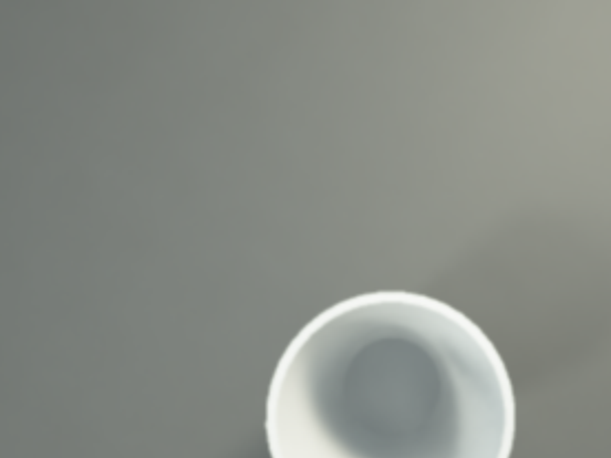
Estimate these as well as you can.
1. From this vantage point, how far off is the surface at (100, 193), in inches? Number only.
12.8
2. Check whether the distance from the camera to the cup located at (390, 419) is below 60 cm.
yes
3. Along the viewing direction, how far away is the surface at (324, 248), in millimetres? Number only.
293
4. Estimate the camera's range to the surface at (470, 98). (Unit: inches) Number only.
11.7
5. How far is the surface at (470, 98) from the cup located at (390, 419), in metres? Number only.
0.202
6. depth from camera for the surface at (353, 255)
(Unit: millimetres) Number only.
289
